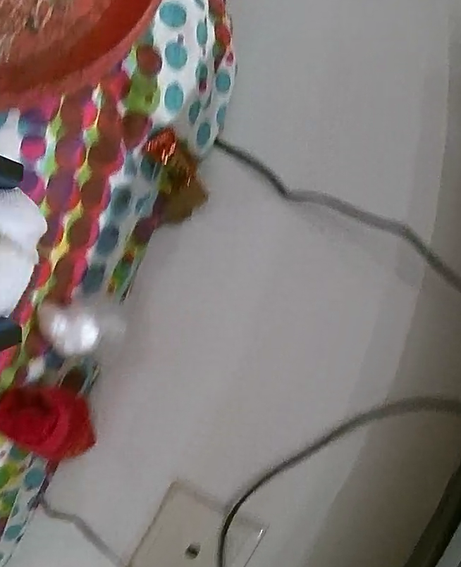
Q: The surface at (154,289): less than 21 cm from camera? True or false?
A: False
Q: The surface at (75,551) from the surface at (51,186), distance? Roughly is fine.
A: Around 32 cm
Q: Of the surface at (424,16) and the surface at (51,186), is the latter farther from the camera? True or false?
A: False
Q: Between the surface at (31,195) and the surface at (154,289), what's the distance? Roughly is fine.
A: Around 16 cm
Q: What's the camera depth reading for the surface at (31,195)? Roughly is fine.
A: Around 26 cm
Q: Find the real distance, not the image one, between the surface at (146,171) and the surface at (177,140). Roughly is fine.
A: Around 4 cm
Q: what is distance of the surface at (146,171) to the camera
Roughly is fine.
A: Around 36 cm
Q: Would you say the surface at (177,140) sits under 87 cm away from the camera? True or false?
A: True
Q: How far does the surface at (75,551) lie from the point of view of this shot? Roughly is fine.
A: Around 33 cm
